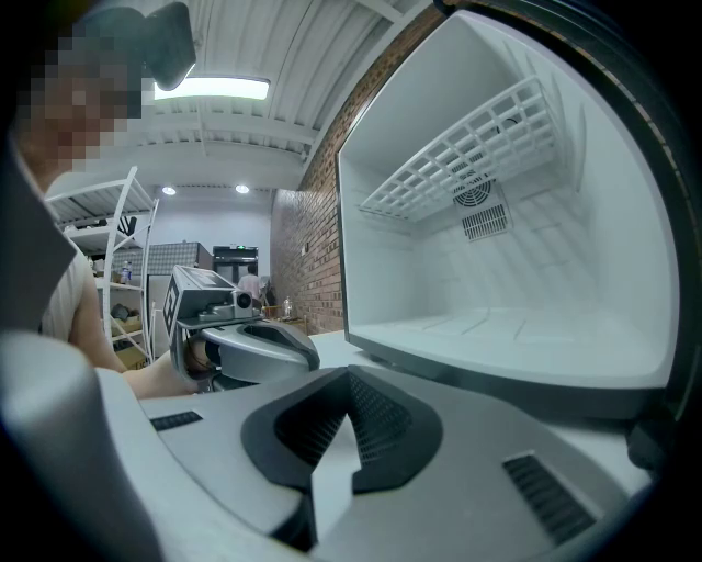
distance from the spot at pixel (497, 254) to the brick wall at pixel (313, 254)?
1) 58.8 in
2) 82.3 in
3) 115.2 in
1
What distance separates the brick wall at pixel (313, 254) from the camera?
1) 159.4 in
2) 62.2 in
3) 99.6 in
4) 255.3 in
2
Is the camera closer to the spot at pixel (427, 193) than to the spot at pixel (231, 159)?
1) No
2) Yes
2
Looking at this photo, what's the depth of the spot at pixel (396, 157)?
1) 67.3 in
2) 38.8 in
3) 12.9 in
4) 22.3 in
3
More than 120 in between the camera and the spot at pixel (250, 139)?
1) No
2) Yes
1
